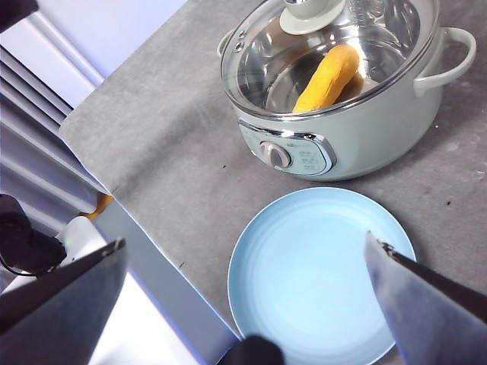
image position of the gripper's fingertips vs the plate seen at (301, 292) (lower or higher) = higher
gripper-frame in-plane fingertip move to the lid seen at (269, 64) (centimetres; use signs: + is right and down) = [3, -5]
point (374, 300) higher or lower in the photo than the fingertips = lower
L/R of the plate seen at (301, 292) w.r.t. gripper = right
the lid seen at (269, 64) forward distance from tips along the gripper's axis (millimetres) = 397
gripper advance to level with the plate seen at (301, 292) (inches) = 7
